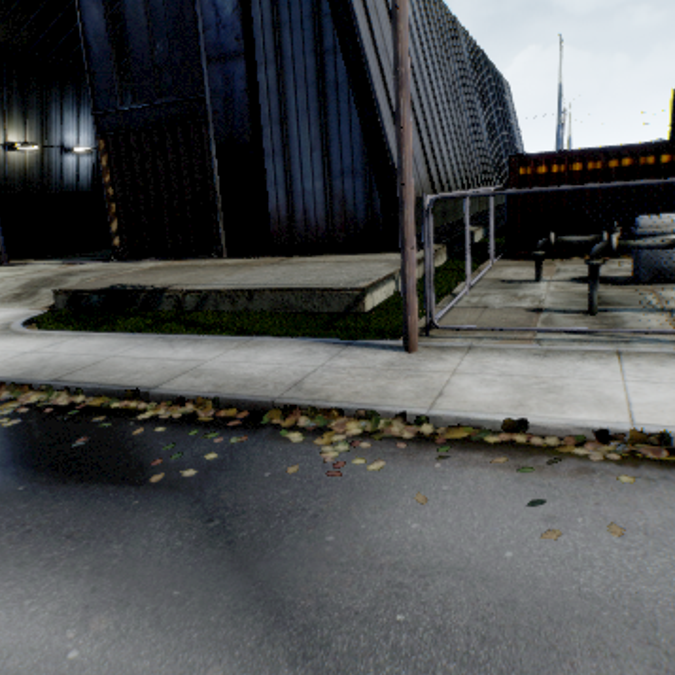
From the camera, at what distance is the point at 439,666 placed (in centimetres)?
329

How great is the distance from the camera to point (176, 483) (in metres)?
5.59

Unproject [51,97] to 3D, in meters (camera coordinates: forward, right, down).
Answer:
(37.04, -17.87, -14.93)

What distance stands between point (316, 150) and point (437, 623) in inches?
641

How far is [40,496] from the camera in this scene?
5.47 metres

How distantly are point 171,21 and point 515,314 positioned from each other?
14691 mm

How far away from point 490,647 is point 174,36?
19.8 metres

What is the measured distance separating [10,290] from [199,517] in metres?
15.4

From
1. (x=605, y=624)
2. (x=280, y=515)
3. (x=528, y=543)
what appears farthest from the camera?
(x=280, y=515)

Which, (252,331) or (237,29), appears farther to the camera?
(237,29)

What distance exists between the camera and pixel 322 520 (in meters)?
4.81

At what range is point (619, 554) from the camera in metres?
4.20

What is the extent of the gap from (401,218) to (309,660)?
20.4 ft

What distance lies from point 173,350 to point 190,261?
1039 centimetres

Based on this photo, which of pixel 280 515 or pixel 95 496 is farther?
pixel 95 496

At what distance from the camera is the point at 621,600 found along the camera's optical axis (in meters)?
3.75

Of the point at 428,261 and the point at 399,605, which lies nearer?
the point at 399,605

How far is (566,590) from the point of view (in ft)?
12.7

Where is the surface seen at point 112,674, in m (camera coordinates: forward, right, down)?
(3.31, -1.27, 1.90)

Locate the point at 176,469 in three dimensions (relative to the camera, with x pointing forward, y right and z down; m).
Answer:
(5.88, -1.60, 1.31)

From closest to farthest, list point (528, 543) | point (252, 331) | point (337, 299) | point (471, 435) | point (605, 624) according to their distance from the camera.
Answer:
point (605, 624) → point (528, 543) → point (471, 435) → point (252, 331) → point (337, 299)

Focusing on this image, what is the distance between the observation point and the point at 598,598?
3.78 m

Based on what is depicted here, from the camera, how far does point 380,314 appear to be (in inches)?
460
